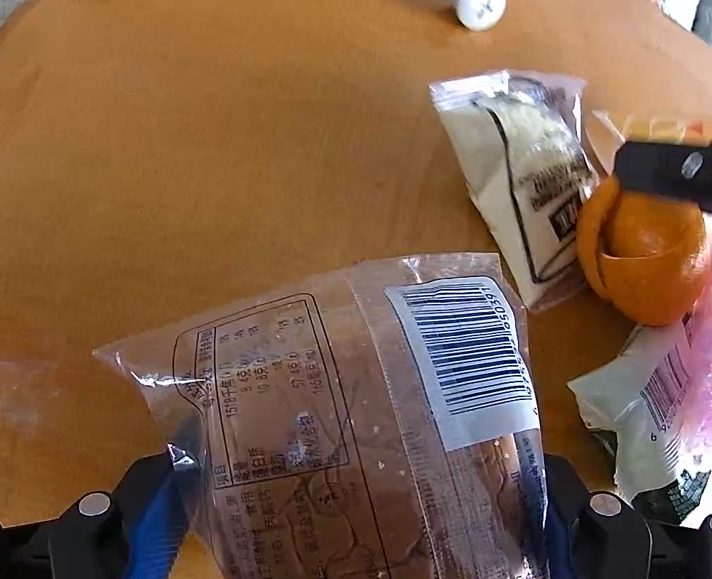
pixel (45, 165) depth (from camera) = 0.14 m
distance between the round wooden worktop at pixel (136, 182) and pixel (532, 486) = 0.16 m
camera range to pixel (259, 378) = 0.09 m
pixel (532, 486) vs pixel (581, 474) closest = Pixel (532, 486)
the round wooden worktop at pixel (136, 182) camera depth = 0.15 m
